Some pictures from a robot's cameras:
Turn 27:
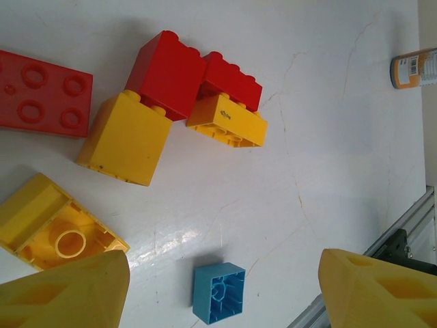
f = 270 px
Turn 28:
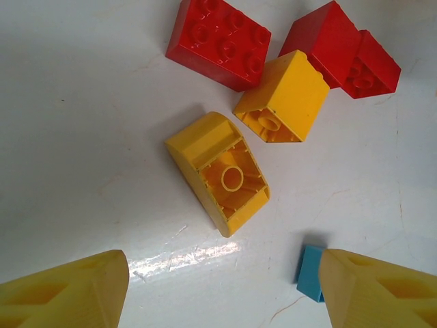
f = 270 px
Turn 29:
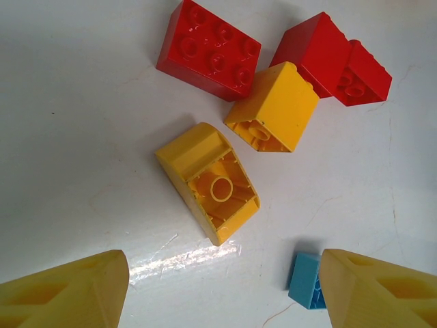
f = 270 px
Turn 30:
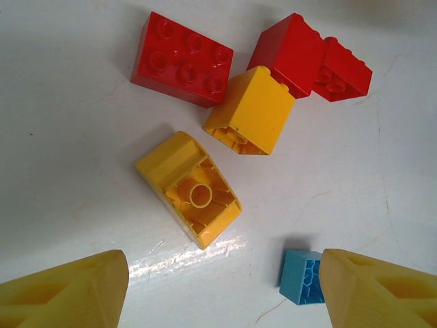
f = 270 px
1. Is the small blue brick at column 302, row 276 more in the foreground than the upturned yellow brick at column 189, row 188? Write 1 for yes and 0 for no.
0
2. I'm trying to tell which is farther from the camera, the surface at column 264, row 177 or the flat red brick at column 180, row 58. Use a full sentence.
Between the surface at column 264, row 177 and the flat red brick at column 180, row 58, the greater distance from the camera belongs to the surface at column 264, row 177.
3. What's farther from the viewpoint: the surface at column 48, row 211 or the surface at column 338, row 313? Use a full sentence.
Comparing the surface at column 338, row 313 and the surface at column 48, row 211, the more distant object is the surface at column 48, row 211.
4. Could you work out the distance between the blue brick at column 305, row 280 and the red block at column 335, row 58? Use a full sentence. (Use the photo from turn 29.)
A straight line from the blue brick at column 305, row 280 to the red block at column 335, row 58 would be 14 centimetres long.
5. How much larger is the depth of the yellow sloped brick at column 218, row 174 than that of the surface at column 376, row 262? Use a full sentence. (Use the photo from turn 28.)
The difference in camera distance, the yellow sloped brick at column 218, row 174 minus the surface at column 376, row 262, is 6 centimetres.
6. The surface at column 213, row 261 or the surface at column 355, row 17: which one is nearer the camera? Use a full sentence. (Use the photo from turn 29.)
Between the surface at column 213, row 261 and the surface at column 355, row 17, the one more in the foreground is the surface at column 213, row 261.
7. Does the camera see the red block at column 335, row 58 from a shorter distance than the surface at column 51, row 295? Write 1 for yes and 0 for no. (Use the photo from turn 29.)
0
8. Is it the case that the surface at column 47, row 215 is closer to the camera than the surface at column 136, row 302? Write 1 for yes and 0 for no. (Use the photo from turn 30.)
1
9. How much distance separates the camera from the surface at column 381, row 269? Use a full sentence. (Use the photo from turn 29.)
The camera depth at the surface at column 381, row 269 is 7 centimetres.
